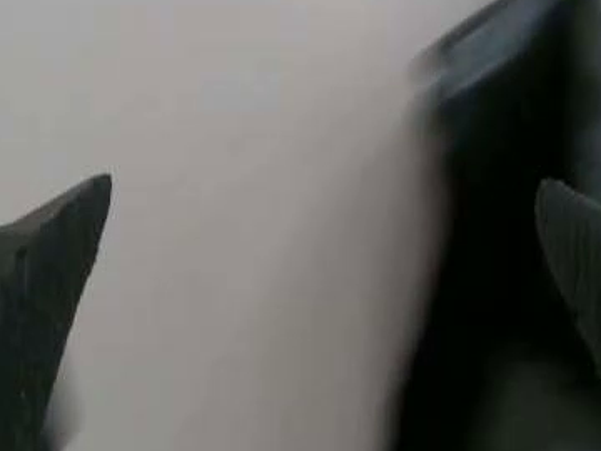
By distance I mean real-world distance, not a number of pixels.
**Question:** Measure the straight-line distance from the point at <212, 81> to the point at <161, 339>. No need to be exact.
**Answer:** They're about 17 centimeters apart.

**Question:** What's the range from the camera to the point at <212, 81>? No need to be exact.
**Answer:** Somewhere near 45 centimeters.

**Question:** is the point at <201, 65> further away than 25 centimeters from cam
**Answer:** Yes

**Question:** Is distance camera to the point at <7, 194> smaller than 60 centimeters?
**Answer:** Yes

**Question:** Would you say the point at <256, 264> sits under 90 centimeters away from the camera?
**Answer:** Yes

